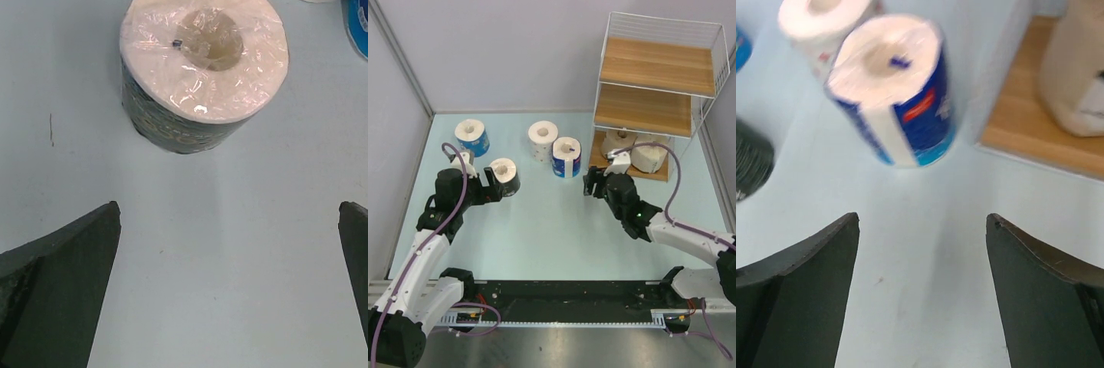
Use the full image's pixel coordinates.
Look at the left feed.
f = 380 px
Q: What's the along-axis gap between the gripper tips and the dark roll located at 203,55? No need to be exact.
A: 0.10 meters
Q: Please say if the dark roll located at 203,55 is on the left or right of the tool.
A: left
